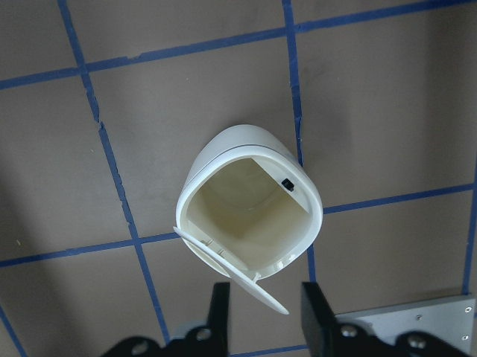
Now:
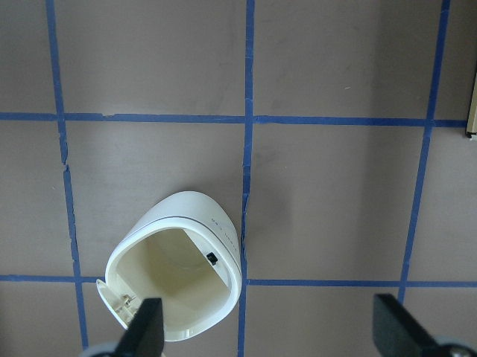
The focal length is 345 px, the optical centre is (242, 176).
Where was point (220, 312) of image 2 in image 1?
[305, 240]
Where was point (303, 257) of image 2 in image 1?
[368, 176]
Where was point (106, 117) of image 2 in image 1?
[132, 59]
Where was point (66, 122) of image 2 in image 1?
[90, 74]
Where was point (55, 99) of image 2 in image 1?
[72, 49]
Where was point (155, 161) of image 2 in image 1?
[194, 100]
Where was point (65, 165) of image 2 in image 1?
[99, 123]
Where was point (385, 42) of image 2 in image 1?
out of view
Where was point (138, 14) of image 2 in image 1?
out of view
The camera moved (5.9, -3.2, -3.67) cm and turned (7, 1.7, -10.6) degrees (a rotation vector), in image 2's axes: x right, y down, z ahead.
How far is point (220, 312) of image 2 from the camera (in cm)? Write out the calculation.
In image 1: (305, 240)
Lens distortion: small
Corrected for the turn = (305, 240) rotated by (-7, -1.7, 10.6) degrees = (279, 294)
Parallax in x = 279 - 220 = 59 px
Pixels from centre = 279 - 242 = 37 px
Depth = (focal length * move right - pixels from centre * move ahead) / parallax = (345 * 5.9 - 37 * (-3.67)) / 59 = (2035.5 - (-135.79)) / 59 = 2171.29 / 59 = 36.8 cm
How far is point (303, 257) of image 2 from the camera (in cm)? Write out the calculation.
In image 1: (368, 176)
Lens distortion: small
Corrected for the turn = (368, 176) rotated by (-7, -1.7, 10.6) degrees = (352, 240)
Parallax in x = 352 - 303 = 49 px
Pixels from centre = 352 - 242 = 110 px
Depth = (focal length * move right - pixels from centre * move ahead) / parallax = (345 * 5.9 - 110 * (-3.67)) / 49 = (2035.5 - (-403.7)) / 49 = 2439.2 / 49 = 49.8 cm
